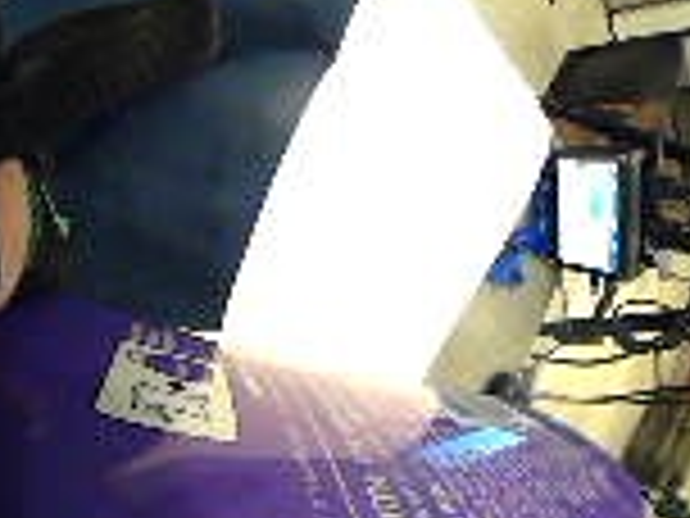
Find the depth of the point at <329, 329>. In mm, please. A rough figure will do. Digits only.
233

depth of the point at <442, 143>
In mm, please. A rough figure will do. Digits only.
241

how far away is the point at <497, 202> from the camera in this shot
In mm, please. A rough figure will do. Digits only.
269

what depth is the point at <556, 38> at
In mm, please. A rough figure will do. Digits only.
1022

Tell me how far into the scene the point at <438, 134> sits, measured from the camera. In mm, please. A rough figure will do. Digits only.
238

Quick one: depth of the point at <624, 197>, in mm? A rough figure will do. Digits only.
232

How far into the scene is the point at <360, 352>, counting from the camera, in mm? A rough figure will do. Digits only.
247

